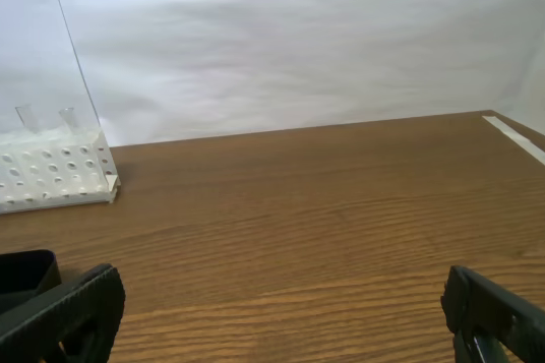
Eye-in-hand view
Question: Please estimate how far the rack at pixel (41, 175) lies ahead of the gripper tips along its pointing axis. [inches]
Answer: 10.4 inches

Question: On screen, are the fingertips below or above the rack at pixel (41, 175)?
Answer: Below

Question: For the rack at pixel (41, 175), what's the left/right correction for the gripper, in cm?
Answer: Left: 32.5 centimeters

